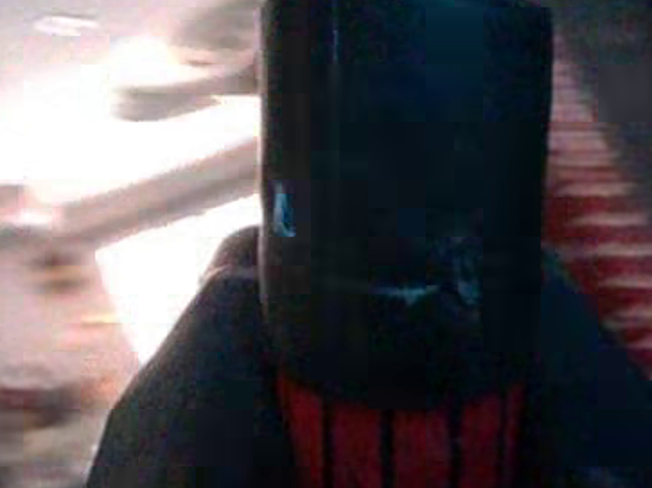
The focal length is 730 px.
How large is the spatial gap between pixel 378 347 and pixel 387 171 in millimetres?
14

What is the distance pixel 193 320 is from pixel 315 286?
17 millimetres

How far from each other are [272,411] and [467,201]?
2.4cm

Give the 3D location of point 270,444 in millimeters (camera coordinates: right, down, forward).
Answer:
(-5, 17, 61)

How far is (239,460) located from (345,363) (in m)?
0.011

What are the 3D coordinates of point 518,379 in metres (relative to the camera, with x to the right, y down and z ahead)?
(0.015, 0.011, 0.060)

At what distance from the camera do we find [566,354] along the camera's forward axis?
65 mm

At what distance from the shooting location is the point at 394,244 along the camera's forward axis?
55 millimetres

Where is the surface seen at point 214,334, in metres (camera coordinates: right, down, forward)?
(-0.010, 0.008, 0.067)

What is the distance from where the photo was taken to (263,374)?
0.212 ft

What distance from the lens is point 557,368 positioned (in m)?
0.064

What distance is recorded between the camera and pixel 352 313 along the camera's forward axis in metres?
0.057

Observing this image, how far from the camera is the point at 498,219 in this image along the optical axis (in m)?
0.057

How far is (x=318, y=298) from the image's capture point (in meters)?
0.058

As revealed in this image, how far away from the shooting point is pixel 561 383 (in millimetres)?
63

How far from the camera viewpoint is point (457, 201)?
55 mm
